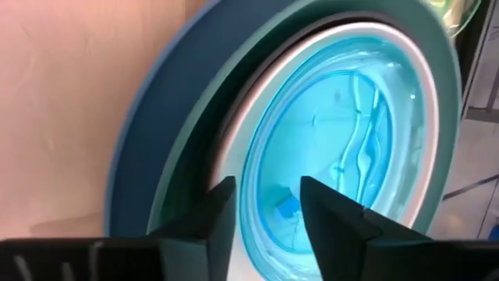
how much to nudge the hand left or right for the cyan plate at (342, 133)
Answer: right 4.8 cm
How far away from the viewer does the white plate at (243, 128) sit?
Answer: approx. 10.0 cm
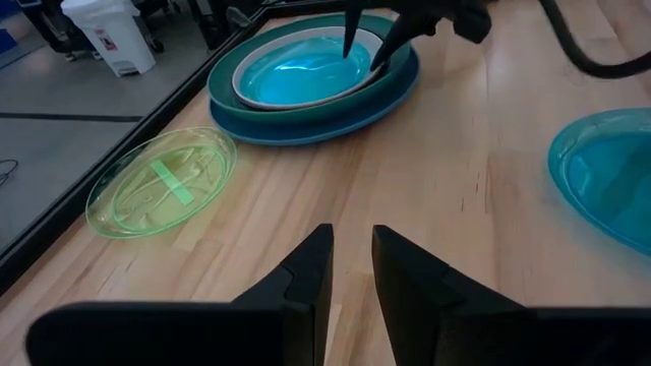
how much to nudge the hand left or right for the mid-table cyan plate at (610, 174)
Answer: right 20.4 cm
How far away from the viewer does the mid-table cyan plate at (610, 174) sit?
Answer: approx. 24.7 cm
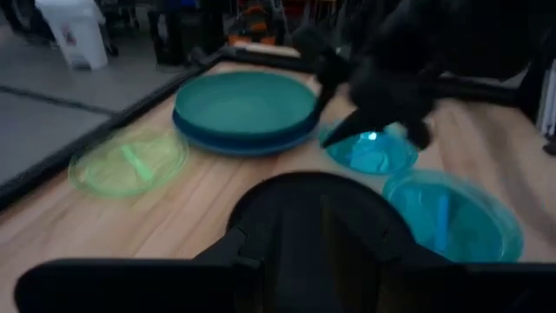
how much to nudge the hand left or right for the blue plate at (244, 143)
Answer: left 6.4 cm
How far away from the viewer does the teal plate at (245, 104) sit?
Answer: approx. 52.6 cm
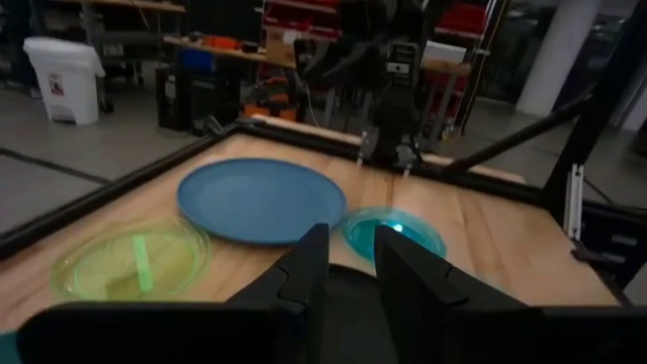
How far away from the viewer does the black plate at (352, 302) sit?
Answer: approx. 36.8 cm
